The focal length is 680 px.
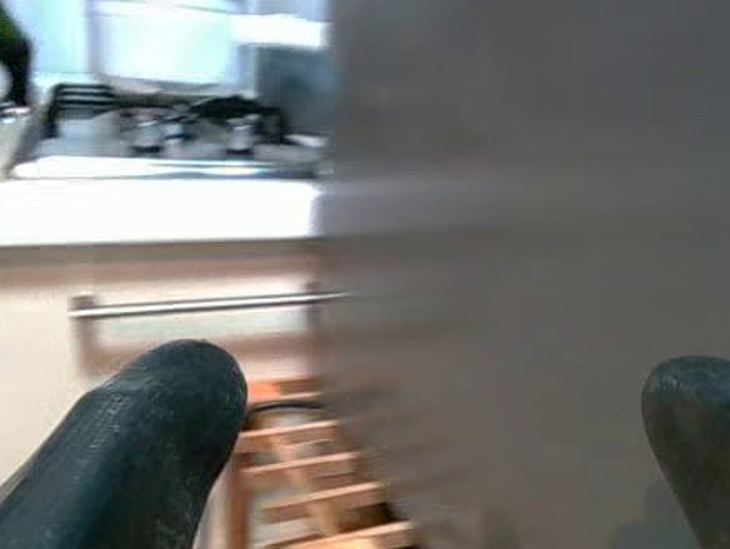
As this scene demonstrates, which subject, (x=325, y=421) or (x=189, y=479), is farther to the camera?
(x=325, y=421)

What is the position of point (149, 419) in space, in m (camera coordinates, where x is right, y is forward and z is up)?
(-0.023, 0.073, -0.016)

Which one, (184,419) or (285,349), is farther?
(285,349)

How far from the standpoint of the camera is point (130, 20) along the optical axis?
0.756 metres

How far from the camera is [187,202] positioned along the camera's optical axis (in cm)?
51.4

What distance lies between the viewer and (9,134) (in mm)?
667

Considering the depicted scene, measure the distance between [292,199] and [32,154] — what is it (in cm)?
20.4

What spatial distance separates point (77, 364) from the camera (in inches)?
20.90

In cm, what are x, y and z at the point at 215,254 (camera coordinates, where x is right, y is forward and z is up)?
(-11.7, 54.2, 1.5)

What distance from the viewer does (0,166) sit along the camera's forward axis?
53.9 centimetres

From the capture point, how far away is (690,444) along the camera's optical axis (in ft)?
0.283

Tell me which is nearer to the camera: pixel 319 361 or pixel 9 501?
pixel 9 501

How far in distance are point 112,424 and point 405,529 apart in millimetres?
374

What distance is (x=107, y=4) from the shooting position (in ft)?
2.494

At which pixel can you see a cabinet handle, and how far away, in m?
[189,307], 0.539 m

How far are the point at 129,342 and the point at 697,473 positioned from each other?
1.673 feet

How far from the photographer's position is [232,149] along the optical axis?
0.594 m

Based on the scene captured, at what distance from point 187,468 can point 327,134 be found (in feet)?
1.429
